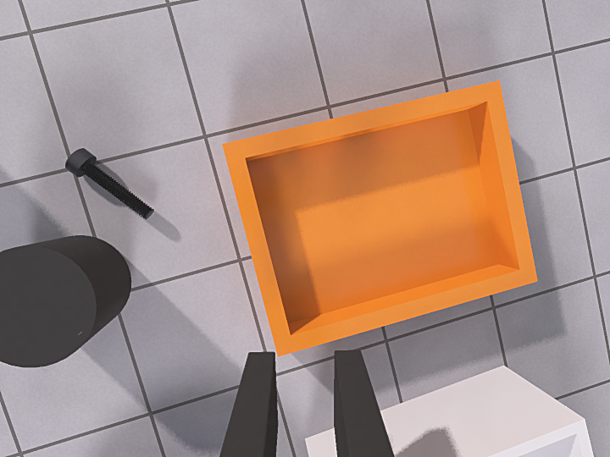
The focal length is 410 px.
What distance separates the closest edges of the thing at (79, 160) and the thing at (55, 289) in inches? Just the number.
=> 0.5
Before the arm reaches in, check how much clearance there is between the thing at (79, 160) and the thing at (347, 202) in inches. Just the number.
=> 0.9
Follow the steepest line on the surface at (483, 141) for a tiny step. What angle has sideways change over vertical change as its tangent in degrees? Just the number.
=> 0
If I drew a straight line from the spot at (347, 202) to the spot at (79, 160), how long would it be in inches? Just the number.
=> 3.0
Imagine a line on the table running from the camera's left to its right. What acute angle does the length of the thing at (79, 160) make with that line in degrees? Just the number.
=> 39
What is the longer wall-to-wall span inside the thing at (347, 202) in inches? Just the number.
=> 2.8
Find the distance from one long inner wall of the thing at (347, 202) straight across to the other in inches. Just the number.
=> 2.0
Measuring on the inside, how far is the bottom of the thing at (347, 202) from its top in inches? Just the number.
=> 0.4
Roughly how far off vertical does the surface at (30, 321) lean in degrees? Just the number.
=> 90
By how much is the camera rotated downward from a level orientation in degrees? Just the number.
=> 82
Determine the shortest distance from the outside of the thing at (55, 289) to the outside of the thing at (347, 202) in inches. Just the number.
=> 1.4
